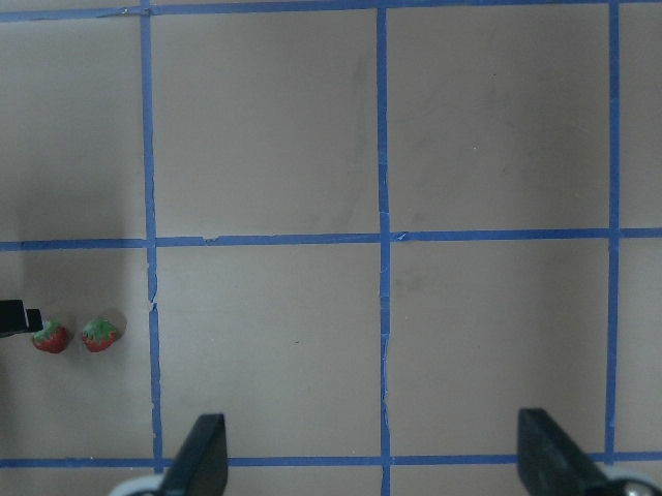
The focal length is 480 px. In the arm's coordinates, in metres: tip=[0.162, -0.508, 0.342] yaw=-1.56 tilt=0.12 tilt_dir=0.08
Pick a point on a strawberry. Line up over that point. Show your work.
Strawberry: pixel (52, 340)
Spot straight below the gripper: (351, 308)
Gap right in the picture ≈ -0.301 m
Gap up in the picture ≈ -0.025 m
Picture right, in the arm's axes = (cos(yaw), sin(yaw)) = (cos(-1.56), sin(-1.56)) = (0.011, -1.000)
Picture up, in the arm's axes = (-sin(yaw), cos(yaw)) = (1.000, 0.011)
Move = gap right × picture right + gap up × picture up = -0.301 × (0.011, -1.000) + (-0.025) × (1.000, 0.011) = (-0.028, 0.301) m
Goal = tip + move = (0.162, -0.508) + (-0.028, 0.301) = (0.134, -0.207) m
Distance to move = √((-0.028)² + 0.301²) = 0.302 m
Lined up before the move (within 0.02 m)? 0.302 ≥ 0.02, so no
